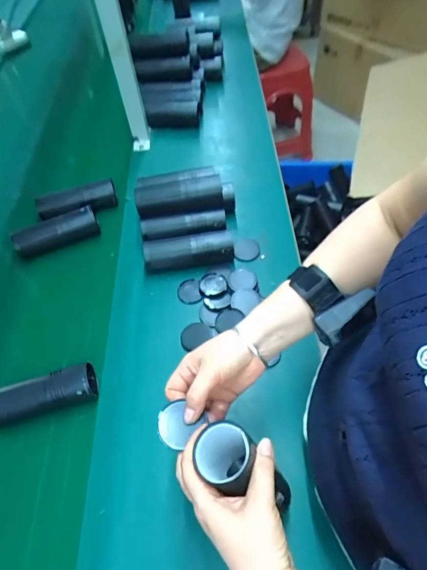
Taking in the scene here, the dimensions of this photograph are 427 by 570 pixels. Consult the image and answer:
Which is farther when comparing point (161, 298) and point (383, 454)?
point (161, 298)

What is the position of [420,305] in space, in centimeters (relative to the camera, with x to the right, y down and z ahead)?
(11.5, 1.2, 21.0)

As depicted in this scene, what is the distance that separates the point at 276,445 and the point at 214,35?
125.2cm

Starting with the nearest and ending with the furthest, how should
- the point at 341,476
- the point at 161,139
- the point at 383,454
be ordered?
1. the point at 383,454
2. the point at 341,476
3. the point at 161,139

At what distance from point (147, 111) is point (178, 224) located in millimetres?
425

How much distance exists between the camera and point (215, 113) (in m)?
1.036

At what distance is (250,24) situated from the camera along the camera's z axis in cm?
168.2

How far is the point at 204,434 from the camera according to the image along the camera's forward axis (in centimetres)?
35.2

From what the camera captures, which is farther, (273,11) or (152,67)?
(273,11)

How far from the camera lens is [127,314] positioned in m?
0.676

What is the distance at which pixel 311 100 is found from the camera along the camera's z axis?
2145mm

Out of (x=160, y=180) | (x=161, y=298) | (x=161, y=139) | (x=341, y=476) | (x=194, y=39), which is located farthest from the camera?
(x=194, y=39)

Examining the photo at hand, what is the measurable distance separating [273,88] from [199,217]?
1343 mm

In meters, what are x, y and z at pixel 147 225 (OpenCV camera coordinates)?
(-0.125, -0.112, 0.713)

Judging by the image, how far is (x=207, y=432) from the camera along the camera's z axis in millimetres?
353

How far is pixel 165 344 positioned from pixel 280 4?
189.7cm

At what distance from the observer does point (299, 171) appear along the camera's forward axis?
59.82 inches

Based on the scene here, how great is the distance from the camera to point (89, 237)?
0.790 meters

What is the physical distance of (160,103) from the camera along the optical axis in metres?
0.995

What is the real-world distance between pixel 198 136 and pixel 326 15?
1899 millimetres

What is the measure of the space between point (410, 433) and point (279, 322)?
208mm

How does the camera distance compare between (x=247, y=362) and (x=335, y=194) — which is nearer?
(x=247, y=362)

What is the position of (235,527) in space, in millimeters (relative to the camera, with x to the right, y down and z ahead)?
(17, 193, 300)
